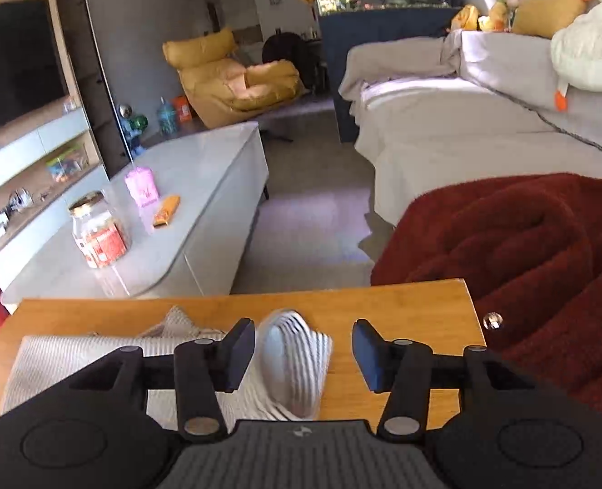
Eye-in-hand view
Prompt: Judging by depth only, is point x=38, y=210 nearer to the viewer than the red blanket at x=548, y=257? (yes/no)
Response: no

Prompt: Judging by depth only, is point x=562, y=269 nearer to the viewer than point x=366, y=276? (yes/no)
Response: yes

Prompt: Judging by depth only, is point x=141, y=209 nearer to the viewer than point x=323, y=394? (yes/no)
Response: no

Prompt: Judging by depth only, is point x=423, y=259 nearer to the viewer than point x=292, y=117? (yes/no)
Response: yes

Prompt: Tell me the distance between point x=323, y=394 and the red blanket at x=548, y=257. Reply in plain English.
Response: That's roughly 0.283 m.

